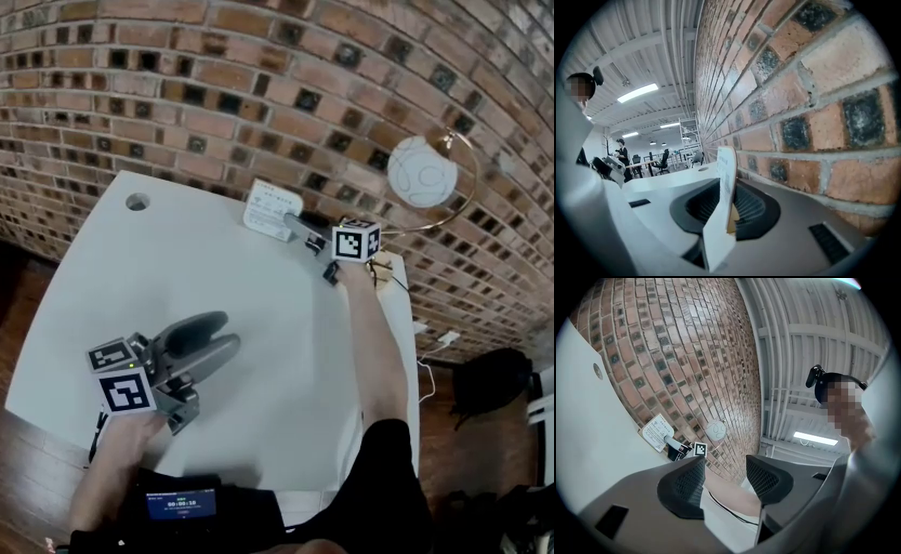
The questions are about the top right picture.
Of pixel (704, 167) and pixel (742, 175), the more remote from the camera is pixel (704, 167).
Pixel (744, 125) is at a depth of 20.1 cm.
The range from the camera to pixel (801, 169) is 8.7 cm.
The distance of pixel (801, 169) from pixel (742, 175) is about 21.5 cm.
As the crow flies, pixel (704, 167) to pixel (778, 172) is 40.6 cm.
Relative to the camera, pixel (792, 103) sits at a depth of 8.6 cm.
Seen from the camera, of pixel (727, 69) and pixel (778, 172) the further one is pixel (727, 69).
